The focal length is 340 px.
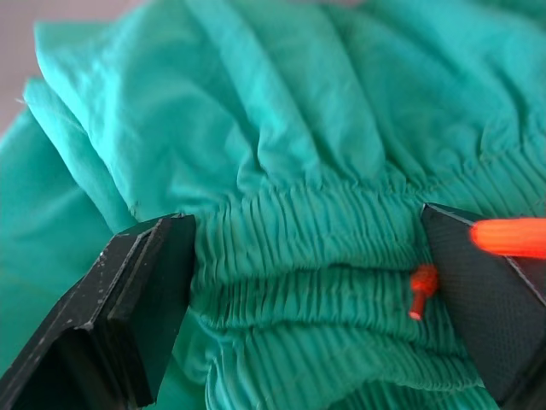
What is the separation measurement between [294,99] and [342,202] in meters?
0.034

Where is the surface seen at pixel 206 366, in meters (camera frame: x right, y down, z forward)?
(-0.018, 0.043, 0.088)

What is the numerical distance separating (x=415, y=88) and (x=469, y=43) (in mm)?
22

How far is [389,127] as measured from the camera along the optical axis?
0.345ft

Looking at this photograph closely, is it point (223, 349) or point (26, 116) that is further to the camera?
point (26, 116)

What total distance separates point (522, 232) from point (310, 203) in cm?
4.7

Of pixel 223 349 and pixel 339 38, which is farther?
pixel 339 38

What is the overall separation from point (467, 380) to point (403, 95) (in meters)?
0.085

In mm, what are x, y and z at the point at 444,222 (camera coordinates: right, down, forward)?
(43, 5, 84)

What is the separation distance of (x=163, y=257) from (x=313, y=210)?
4.0 cm

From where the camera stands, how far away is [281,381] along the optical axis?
7.7 cm

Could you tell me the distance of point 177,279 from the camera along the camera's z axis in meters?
0.078

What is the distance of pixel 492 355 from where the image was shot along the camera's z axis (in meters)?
0.067

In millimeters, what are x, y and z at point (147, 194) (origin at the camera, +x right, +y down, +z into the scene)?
(-36, -3, 97)

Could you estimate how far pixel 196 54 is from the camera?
0.344 ft

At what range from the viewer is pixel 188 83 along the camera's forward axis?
103 millimetres

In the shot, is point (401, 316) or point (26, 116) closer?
point (401, 316)

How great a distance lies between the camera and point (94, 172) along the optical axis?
0.105 m

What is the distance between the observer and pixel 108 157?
9.6 cm

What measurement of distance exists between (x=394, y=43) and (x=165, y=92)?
0.079m

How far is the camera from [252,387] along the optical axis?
77 mm
